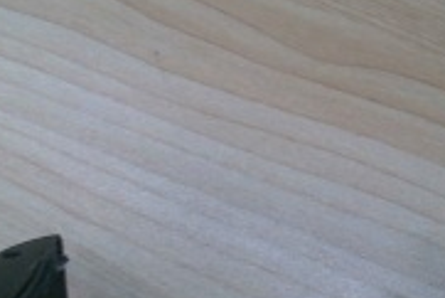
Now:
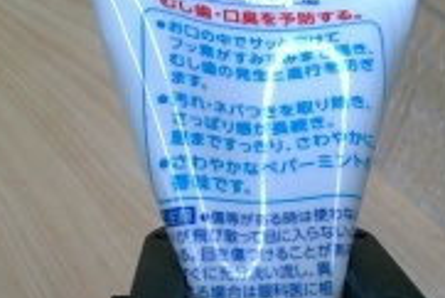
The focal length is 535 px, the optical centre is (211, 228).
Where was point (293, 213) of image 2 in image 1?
out of view
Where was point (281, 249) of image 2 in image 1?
out of view
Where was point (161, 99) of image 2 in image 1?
out of view
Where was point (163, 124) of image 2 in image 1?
out of view
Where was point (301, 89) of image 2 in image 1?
out of view
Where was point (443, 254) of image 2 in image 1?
out of view
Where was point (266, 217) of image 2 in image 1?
out of view
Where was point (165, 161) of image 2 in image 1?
out of view
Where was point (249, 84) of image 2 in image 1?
out of view
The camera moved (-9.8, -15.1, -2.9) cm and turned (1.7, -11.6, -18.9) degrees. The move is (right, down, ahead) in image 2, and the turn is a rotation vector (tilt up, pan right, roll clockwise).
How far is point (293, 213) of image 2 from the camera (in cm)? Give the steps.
Match in image 1: out of view, so can't triangulate
Estimated depth ≈ 8.3 cm
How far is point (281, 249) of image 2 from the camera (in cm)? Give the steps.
Match in image 1: out of view, so can't triangulate
Estimated depth ≈ 8.3 cm
